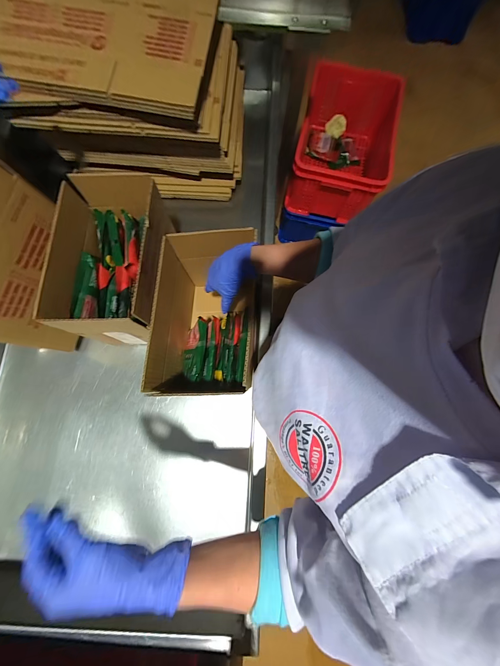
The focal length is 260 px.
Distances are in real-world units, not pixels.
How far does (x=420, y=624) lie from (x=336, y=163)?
145.8 cm

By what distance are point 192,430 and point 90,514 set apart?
0.863 feet

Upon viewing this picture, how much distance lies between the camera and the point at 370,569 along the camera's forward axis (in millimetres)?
167

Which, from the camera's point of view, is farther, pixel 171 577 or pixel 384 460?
pixel 171 577

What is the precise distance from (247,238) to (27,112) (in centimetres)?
49.0

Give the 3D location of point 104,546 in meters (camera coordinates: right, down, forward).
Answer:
(-0.145, 0.213, 0.257)

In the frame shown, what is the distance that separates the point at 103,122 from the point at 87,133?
0.173 feet

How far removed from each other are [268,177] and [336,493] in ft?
3.909

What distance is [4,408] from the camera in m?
0.611

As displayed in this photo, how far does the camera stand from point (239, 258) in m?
0.398

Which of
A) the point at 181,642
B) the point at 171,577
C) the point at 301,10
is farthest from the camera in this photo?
the point at 301,10

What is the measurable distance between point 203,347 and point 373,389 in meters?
0.350

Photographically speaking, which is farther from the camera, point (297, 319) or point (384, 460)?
point (297, 319)

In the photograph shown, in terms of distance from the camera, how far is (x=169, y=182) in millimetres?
693

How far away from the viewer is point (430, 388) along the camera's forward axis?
0.162 metres

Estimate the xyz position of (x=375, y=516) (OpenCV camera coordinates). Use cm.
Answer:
(8.4, 12.3, 17.3)

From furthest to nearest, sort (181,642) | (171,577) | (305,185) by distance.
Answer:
(305,185) > (181,642) > (171,577)

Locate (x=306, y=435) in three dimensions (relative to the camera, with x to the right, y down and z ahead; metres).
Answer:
(0.051, 0.093, 0.235)

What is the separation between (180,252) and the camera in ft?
1.641

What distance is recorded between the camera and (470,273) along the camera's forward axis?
14.6cm

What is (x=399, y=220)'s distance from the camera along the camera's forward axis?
0.235m

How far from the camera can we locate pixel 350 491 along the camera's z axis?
19.6cm
